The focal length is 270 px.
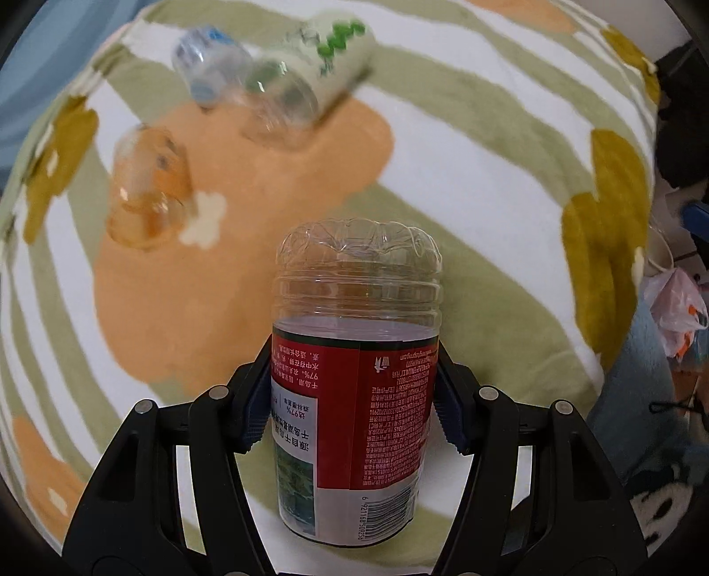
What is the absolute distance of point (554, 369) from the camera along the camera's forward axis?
5.39 inches

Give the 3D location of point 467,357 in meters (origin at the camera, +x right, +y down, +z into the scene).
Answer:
(0.066, 0.047, 0.145)

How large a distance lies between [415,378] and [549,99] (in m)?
0.288

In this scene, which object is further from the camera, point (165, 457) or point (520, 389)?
point (520, 389)

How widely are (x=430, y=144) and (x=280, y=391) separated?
178mm

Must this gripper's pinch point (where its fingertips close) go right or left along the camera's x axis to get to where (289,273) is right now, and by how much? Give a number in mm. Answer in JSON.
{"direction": "left", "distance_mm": 25}

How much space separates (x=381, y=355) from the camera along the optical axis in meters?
0.082

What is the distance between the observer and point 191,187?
176mm

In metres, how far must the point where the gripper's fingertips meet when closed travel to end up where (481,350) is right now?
0.077

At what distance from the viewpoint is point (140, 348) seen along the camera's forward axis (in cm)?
15.5

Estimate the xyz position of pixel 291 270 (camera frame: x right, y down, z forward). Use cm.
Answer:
(-2.4, -0.2, 10.2)

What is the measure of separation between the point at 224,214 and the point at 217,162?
45 millimetres

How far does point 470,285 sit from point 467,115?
13.8 cm

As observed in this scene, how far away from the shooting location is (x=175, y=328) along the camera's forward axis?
0.157 meters

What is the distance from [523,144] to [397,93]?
0.361ft

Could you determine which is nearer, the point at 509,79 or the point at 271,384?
the point at 271,384

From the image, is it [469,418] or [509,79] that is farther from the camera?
[509,79]

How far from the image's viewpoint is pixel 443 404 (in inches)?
3.60

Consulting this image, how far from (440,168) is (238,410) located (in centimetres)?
17.7

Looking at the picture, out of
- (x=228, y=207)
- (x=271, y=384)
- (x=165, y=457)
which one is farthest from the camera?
(x=228, y=207)

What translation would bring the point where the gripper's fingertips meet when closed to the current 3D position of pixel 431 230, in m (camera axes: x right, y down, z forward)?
(0.048, -0.064, 0.030)

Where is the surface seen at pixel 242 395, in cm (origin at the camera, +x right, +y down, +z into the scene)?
(-3.7, 4.0, 8.0)

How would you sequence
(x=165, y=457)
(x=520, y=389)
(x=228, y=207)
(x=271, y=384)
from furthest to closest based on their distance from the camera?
1. (x=228, y=207)
2. (x=520, y=389)
3. (x=271, y=384)
4. (x=165, y=457)

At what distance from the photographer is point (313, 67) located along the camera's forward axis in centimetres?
13.8

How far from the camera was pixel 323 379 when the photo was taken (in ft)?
0.268

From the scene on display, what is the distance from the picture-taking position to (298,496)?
77 millimetres

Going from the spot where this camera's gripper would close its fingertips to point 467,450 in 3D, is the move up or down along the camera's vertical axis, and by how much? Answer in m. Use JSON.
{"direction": "down", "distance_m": 0.020}
